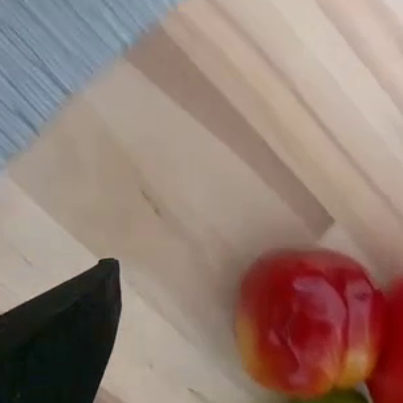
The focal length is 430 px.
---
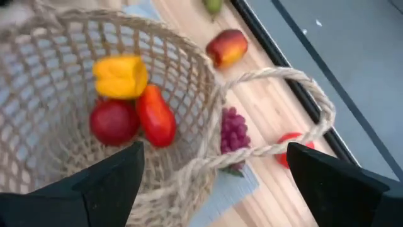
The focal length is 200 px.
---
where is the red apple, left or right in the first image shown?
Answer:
right
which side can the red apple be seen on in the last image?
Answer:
left
